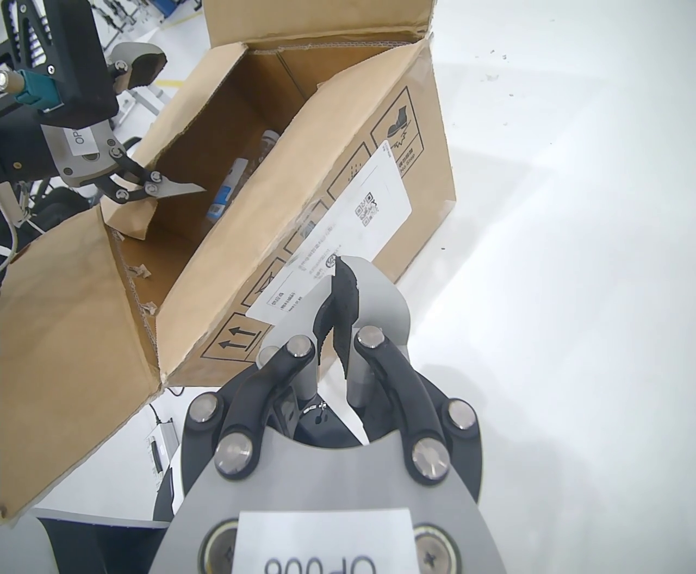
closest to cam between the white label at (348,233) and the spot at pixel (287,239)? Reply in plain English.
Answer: Comparing how far the white label at (348,233) and the spot at pixel (287,239) are from the camera, the nearer is the spot at pixel (287,239).
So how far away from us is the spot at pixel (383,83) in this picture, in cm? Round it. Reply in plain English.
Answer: The spot at pixel (383,83) is at a depth of 13 centimeters.
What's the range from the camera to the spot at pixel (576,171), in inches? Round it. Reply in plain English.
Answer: The range from the camera to the spot at pixel (576,171) is 8 inches.
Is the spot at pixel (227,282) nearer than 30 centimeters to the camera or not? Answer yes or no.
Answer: Yes.
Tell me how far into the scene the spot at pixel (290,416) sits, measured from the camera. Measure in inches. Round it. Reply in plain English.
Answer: The camera sees the spot at pixel (290,416) at a depth of 3 inches.
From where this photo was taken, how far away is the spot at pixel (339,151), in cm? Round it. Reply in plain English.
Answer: The estimated depth of the spot at pixel (339,151) from the camera is 13 centimeters.
